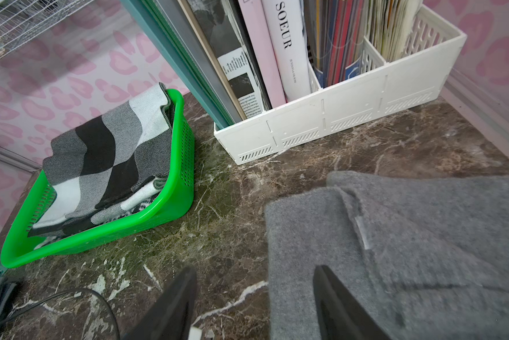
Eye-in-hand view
Does the end effector need a leftward or rightward shift to align with the grey cloth at (x=424, y=245)?
Answer:
Right, as far as I can tell.
